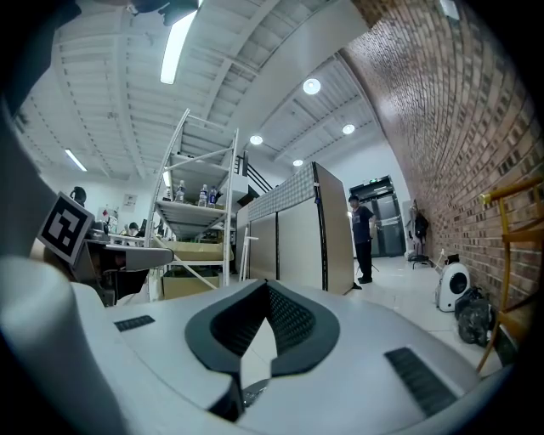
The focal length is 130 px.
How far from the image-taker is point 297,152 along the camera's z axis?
6632 millimetres

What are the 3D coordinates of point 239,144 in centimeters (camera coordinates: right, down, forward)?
(-54.1, -134.4, 220.8)

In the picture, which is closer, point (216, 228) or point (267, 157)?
point (216, 228)

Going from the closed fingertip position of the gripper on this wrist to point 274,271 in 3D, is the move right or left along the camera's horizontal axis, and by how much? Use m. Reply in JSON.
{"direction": "right", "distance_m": 0.120}

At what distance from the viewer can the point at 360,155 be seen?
4820 mm

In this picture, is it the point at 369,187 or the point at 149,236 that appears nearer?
the point at 149,236

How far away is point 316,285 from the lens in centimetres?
130.9

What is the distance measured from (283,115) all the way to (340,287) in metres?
5.903

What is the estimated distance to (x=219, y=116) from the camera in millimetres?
1880

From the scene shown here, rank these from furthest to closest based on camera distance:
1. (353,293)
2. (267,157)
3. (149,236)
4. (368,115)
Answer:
1. (267,157)
2. (368,115)
3. (353,293)
4. (149,236)

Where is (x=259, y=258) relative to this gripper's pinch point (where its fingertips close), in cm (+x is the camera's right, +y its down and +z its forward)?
(-15.8, 79.7, 233.7)

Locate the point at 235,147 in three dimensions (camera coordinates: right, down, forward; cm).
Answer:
(-33.6, -69.3, 120.0)

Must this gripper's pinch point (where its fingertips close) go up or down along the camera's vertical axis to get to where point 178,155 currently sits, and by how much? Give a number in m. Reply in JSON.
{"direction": "up", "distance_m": 0.558}

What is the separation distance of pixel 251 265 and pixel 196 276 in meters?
2.020

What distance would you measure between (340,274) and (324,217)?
0.784 m

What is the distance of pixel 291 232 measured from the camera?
182.1 centimetres

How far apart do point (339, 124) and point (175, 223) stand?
6.872m

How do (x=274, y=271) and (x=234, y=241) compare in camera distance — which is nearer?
(x=274, y=271)

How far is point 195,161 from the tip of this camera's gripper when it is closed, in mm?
1190

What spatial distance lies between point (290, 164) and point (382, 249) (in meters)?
6.577

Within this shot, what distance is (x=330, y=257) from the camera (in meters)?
1.335

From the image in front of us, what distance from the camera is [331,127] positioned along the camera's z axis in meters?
4.828

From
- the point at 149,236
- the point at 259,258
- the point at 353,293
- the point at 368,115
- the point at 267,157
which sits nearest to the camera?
the point at 149,236

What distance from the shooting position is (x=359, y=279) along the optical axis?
188.7cm

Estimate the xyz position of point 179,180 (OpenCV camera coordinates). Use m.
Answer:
(-0.998, -0.395, 1.264)

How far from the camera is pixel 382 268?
2.452m

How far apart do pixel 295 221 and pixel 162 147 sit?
3386 millimetres
